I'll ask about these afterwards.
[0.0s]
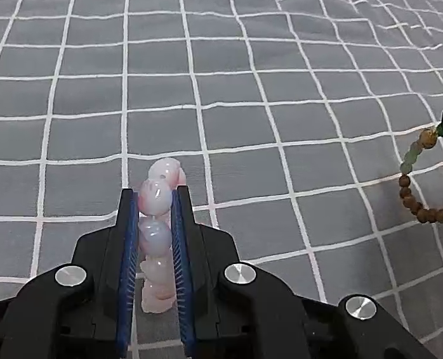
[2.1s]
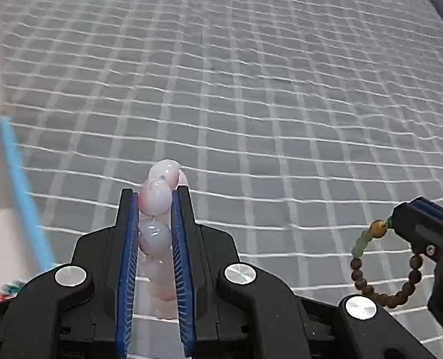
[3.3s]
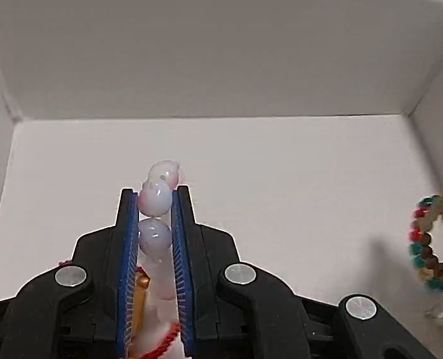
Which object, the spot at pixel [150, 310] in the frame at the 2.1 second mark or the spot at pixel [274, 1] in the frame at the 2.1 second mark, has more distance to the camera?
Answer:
The spot at pixel [274, 1] in the frame at the 2.1 second mark
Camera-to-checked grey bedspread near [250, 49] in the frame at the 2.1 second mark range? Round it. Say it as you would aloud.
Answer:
Sixty-six centimetres
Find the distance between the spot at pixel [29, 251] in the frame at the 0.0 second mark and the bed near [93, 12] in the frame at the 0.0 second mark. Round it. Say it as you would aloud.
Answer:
Twenty-two centimetres
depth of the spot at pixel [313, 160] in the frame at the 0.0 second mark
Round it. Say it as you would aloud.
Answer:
Twenty-five centimetres
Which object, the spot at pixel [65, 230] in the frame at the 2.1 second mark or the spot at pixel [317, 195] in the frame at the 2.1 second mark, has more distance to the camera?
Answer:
The spot at pixel [317, 195] in the frame at the 2.1 second mark
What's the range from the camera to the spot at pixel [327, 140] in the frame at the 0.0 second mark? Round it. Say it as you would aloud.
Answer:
Twenty-six centimetres
